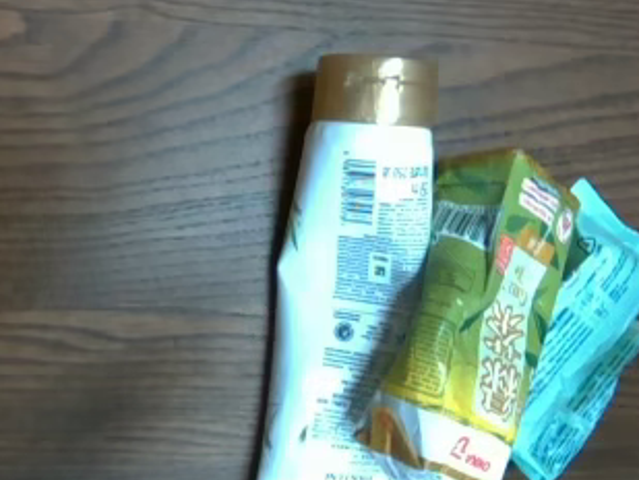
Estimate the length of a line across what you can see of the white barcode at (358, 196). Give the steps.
Physical size ≈ 2.4 cm
Endpoints: (358, 160), (358, 222)
Size in pixels = 222 - 160 = 62 px
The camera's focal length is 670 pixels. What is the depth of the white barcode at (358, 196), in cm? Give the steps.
Distance = focal length * physical size / size in pixels = 670 * 2.4 / 62 = 25.9 cm
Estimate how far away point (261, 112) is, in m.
0.292
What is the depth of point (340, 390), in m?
0.275
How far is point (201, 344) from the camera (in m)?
0.296
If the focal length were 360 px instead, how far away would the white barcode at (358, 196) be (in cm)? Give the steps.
Distance = focal length * physical size / size in pixels = 360 * 2.4 / 62 = 13.9 cm
